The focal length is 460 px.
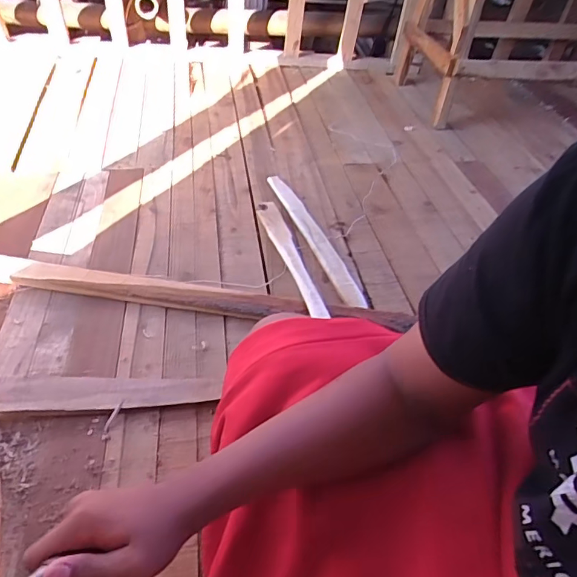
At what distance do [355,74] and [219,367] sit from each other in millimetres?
1344

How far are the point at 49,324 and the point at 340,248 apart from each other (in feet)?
1.897

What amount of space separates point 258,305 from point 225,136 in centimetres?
65.6

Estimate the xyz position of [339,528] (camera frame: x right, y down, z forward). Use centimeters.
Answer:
(4.8, 22.9, 43.4)

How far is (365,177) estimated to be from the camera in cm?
121.3

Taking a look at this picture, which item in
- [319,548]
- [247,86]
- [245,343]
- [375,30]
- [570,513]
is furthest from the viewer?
[375,30]

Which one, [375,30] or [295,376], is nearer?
[295,376]

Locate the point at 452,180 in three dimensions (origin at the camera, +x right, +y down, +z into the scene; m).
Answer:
(0.450, -0.296, 1.247)

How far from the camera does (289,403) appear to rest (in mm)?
511

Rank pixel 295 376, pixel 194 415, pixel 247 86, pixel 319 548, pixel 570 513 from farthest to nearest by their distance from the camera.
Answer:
pixel 247 86 > pixel 194 415 > pixel 295 376 > pixel 319 548 > pixel 570 513

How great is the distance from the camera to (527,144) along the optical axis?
143.0 centimetres

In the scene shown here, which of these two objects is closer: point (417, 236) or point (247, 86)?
point (417, 236)

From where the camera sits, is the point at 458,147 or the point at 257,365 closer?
the point at 257,365

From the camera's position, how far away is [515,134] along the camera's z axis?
1469mm

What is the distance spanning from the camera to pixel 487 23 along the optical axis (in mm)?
1716

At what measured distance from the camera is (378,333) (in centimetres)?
57.0

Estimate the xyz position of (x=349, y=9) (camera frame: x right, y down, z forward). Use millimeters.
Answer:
(202, -915, 1495)

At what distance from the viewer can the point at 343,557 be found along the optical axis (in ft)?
1.386

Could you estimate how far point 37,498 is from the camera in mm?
577

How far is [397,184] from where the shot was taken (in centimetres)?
119.2

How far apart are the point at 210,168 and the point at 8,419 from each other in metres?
0.748

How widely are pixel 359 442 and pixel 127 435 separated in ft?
1.194

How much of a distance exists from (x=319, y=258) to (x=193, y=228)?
0.930 ft
